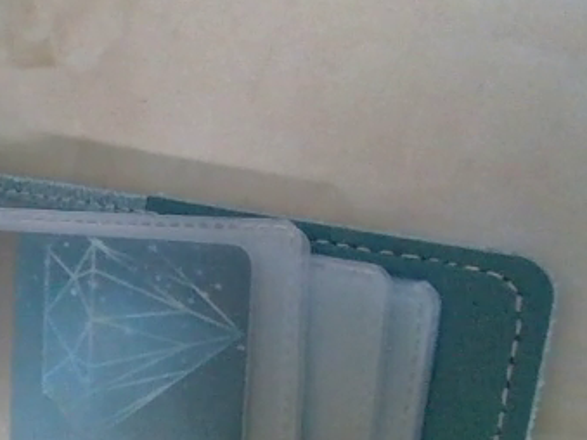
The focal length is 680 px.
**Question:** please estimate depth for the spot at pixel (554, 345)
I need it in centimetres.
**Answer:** 8.4 centimeters

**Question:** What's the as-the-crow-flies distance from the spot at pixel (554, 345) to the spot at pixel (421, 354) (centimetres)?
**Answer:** 1.7 centimeters

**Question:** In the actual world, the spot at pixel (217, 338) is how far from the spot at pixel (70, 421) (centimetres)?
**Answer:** 2.8 centimeters

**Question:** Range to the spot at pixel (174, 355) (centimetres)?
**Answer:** 9.2 centimeters

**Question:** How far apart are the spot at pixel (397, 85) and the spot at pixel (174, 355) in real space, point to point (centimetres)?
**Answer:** 4.6 centimeters

